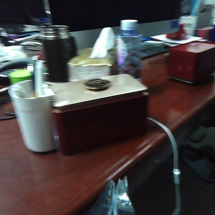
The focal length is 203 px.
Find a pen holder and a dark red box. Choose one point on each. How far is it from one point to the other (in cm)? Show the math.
Pen holder: pixel (33, 117), depth ≈ 30.3 cm
Dark red box: pixel (101, 117), depth ≈ 32.4 cm
Offset across the image ≈ 9.6 cm
Depth offset = 32.4 - 30.3 = 2.1 cm
Distance = sqrt(offset across the image^2 + depth offset^2) = sqrt(9.6^2 + 2.1^2) = 9.8 cm
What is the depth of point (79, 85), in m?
0.355
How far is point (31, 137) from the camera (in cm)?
32.4
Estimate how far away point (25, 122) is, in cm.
31.1
